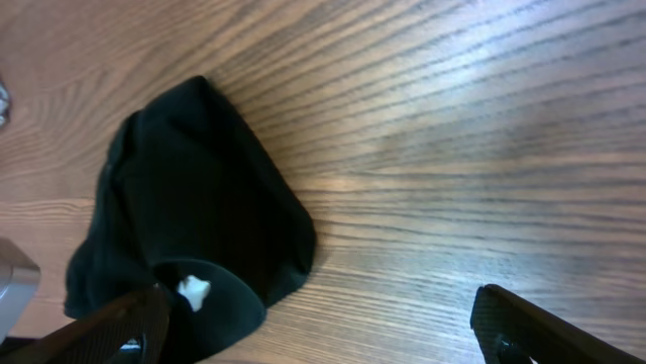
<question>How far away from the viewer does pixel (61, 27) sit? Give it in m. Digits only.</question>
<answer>0.323</answer>
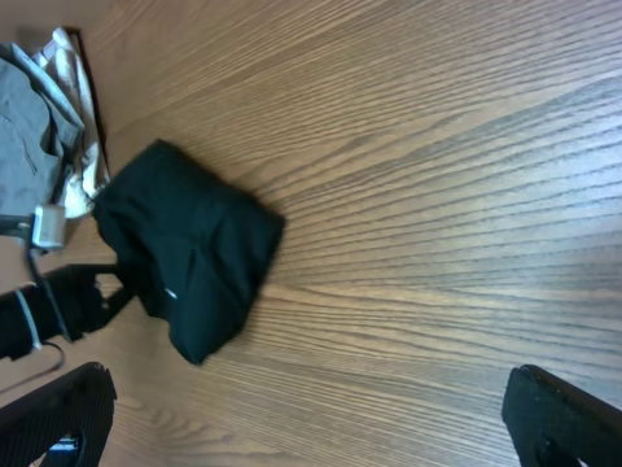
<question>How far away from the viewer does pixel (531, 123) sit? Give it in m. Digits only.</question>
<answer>0.258</answer>
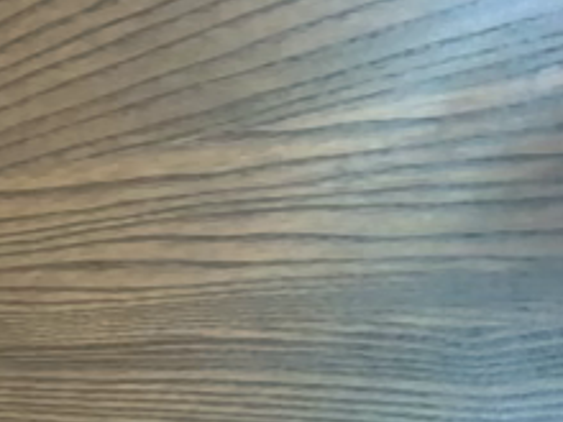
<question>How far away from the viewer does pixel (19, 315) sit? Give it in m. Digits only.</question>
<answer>0.336</answer>
